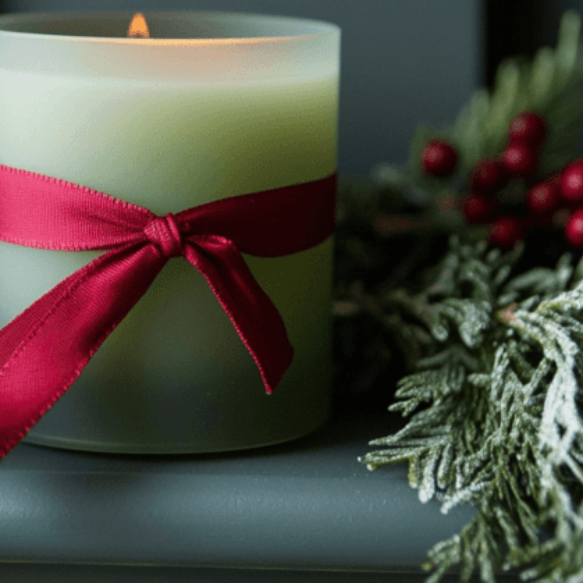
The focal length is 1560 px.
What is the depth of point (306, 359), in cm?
35.9
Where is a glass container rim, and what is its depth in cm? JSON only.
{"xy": [156, 16], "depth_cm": 40.3}
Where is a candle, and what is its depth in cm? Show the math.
Position in the image: (160, 166)
Endpoints: (131, 17), (208, 448)
Size in the image = sqrt((208 - 131)^2 + (448 - 17)^2) = 438 px
Physical size ≈ 9.7 cm
Distance from the camera = focal length * physical size / size in the image = 1560 * 9.7 / 438 = 34.5 cm
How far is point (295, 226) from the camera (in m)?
0.354
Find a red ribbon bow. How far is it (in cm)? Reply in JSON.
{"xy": [105, 292], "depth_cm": 33.7}
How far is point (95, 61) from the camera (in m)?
0.341
